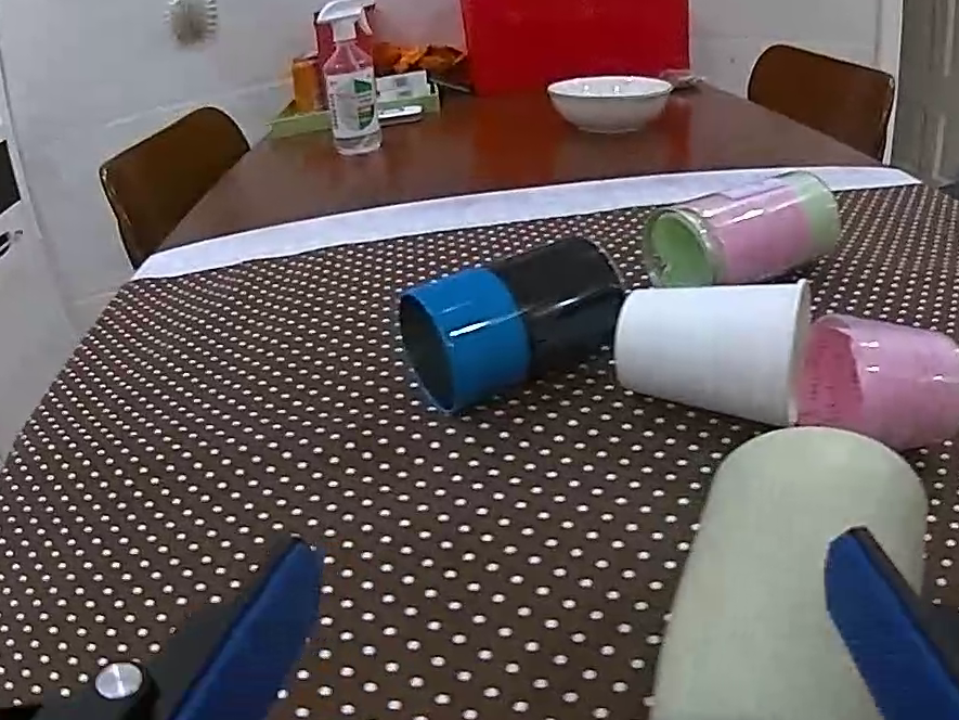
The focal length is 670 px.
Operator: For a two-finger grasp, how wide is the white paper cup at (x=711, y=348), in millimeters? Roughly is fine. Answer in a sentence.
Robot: A grasp on the white paper cup at (x=711, y=348) requires a jaw opening of about 58 mm.
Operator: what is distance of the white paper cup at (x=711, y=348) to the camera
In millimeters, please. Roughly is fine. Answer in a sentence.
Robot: The range from the camera to the white paper cup at (x=711, y=348) is 300 mm.
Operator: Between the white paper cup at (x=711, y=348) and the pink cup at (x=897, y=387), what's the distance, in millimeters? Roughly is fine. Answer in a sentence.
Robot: The 3D distance between the white paper cup at (x=711, y=348) and the pink cup at (x=897, y=387) comes to 87 mm.
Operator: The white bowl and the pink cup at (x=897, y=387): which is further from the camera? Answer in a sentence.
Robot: Given the white bowl and the pink cup at (x=897, y=387), the farther one from the lens is the white bowl.
